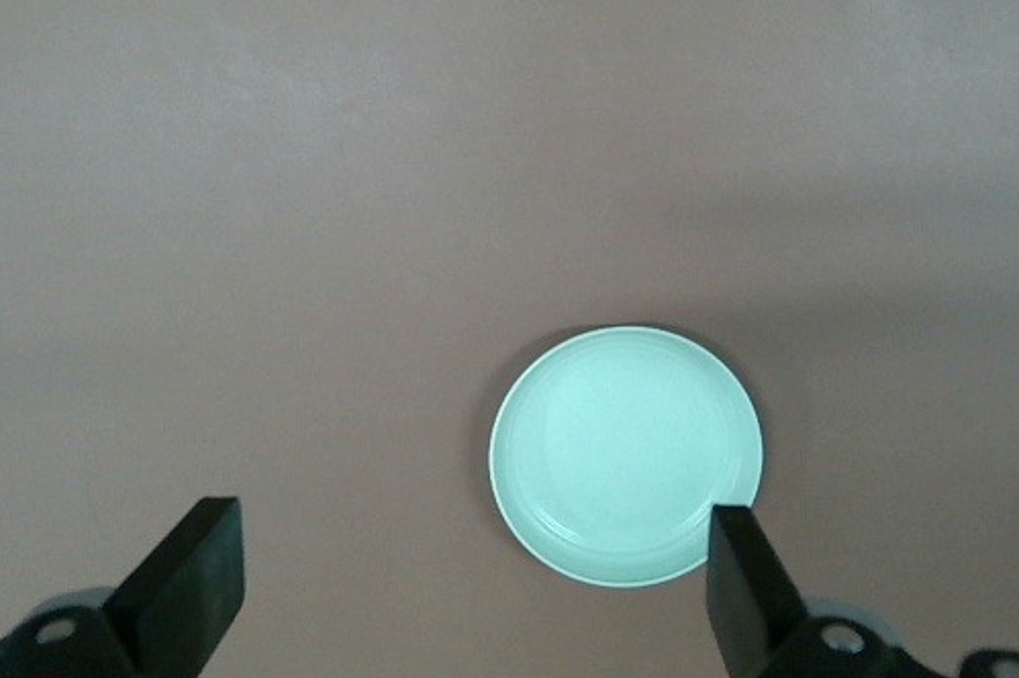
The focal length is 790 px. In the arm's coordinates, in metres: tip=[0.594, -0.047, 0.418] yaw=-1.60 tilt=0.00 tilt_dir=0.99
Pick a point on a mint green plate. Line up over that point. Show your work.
Mint green plate: pixel (627, 429)
Where the gripper would land: (514, 279)
Error right in the picture ≈ 0.083 m
Error up in the picture ≈ -0.116 m
Picture right, in the arm's axes = (cos(yaw), sin(yaw)) = (cos(-1.60), sin(-1.60)) = (-0.029, -1.000)
Picture up, in the arm's axes = (-sin(yaw), cos(yaw)) = (1.000, -0.029)
Move = error right * picture right + error up * picture up = 0.083 * (-0.029, -1.000) + (-0.116) * (1.000, -0.029) = (-0.118, -0.080) m
New position = tip + move = (0.594, -0.047) + (-0.118, -0.080) = (0.476, -0.127) m
Length of the move = sqrt((-0.118)^2 + (-0.080)^2) = 0.143 m
Lined up before the move (within 0.02 m)? 0.143 >= 0.02, so no
